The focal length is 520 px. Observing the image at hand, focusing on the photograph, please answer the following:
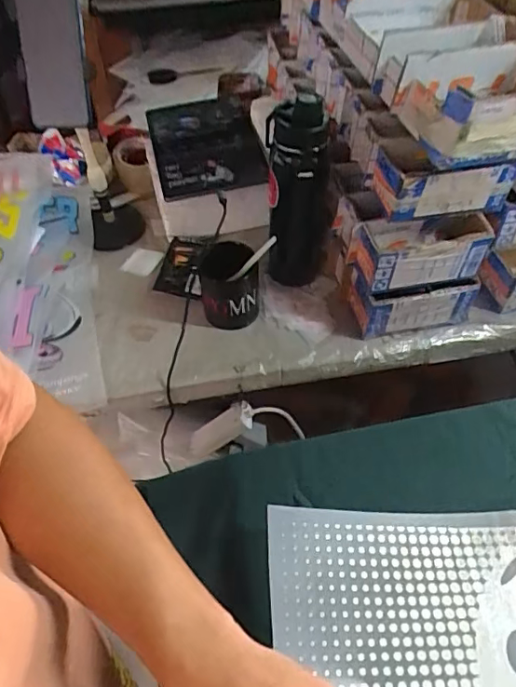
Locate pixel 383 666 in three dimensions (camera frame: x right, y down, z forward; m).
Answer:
(0.091, 0.234, 0.379)

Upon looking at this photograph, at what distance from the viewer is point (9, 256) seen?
0.722m

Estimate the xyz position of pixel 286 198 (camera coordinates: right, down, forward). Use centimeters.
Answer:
(4.0, -20.2, 72.6)

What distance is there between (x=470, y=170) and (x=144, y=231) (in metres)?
0.523

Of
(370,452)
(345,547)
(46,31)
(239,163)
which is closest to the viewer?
(345,547)

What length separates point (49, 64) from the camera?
0.642 meters

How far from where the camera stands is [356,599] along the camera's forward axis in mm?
399

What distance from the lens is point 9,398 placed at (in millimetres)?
320

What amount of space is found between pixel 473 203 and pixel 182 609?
0.574 metres

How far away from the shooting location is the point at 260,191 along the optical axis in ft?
2.507

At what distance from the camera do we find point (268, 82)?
1093mm

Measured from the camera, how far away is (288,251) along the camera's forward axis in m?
0.812

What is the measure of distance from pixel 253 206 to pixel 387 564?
0.563 meters

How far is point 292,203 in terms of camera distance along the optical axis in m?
0.724

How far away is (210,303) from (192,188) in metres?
0.183

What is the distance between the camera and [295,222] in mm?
758

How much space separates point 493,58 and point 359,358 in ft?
1.306

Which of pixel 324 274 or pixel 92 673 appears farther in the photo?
pixel 324 274

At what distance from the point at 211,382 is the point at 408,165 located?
0.369 metres

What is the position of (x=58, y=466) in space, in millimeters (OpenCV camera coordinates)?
(-129, 80, 338)

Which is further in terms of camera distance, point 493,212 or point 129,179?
point 129,179

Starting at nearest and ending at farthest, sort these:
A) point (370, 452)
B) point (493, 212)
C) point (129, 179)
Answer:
point (370, 452) → point (493, 212) → point (129, 179)
